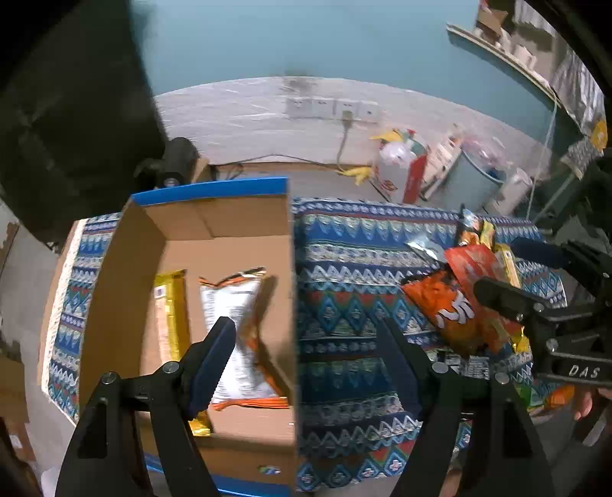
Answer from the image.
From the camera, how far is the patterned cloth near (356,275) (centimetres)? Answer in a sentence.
Along the camera's viewing axis, the patterned cloth near (356,275) is 31.5 centimetres out.

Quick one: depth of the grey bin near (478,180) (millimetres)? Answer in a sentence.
Seen from the camera, the grey bin near (478,180) lies at a depth of 677 millimetres.

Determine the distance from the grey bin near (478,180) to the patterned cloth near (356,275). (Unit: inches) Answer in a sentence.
The patterned cloth near (356,275) lies at a distance from the grey bin near (478,180) of about 30.1 inches.

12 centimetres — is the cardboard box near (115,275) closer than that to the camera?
No

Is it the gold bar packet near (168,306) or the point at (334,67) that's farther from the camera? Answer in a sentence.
Between the gold bar packet near (168,306) and the point at (334,67), the more distant from the lens is the point at (334,67).

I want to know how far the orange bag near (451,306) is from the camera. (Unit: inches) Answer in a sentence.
The camera sees the orange bag near (451,306) at a depth of 10.1 inches.

